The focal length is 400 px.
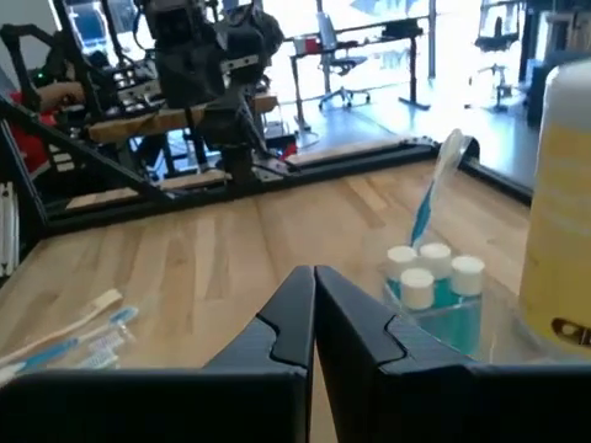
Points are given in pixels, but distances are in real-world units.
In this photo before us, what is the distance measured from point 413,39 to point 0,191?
4.516 meters

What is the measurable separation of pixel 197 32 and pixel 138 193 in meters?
0.364

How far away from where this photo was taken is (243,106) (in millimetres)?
633

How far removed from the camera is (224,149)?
2.209ft

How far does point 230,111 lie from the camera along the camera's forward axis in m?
0.630

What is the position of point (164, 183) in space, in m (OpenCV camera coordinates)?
(-0.270, -0.077, 0.808)

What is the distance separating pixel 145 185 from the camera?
0.672 m

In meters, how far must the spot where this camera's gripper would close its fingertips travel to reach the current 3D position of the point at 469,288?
0.212

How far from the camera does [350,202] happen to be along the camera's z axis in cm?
62.8

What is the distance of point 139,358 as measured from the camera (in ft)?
1.247

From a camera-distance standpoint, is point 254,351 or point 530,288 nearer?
point 254,351

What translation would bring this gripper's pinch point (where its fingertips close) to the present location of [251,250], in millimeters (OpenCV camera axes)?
(-66, 21, 427)

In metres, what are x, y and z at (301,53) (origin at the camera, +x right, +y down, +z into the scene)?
(0.054, -1.773, 4.180)

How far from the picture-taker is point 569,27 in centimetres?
326.1

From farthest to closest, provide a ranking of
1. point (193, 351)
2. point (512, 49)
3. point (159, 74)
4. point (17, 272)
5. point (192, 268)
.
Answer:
point (512, 49) → point (17, 272) → point (192, 268) → point (159, 74) → point (193, 351)

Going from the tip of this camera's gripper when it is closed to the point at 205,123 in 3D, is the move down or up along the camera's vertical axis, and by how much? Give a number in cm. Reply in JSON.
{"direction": "up", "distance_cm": 17.7}

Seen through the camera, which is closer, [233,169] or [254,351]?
[254,351]

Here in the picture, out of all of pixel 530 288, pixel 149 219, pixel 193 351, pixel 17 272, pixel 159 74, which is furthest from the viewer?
pixel 149 219

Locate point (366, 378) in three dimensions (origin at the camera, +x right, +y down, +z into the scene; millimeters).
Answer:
(12, 26, 67)

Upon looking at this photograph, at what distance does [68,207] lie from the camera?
76.0cm

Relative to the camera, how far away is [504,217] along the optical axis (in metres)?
0.528

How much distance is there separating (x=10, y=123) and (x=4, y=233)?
0.614 feet

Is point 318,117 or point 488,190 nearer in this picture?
point 488,190

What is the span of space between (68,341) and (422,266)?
14.30 inches

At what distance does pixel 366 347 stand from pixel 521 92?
14.864 feet

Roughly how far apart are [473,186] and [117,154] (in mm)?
1458

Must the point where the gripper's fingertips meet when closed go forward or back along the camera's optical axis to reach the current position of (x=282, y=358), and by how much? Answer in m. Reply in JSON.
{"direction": "back", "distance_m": 0.050}
